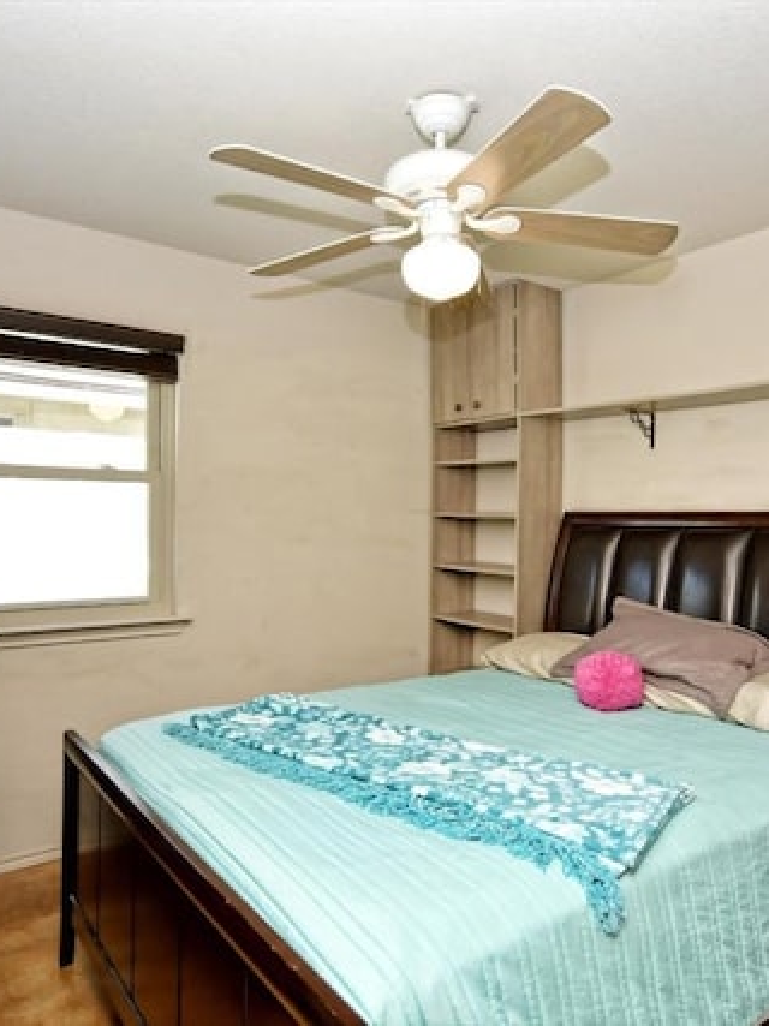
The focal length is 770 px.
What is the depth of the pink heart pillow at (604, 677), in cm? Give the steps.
Edge pixels: (571, 681), (644, 681)
Real size ≈ 24.9 cm
Size in pixels = 644 - 571 = 73 px
Depth = focal length * real size / size in pixels = 770 * 24.9 / 73 = 262.6 cm
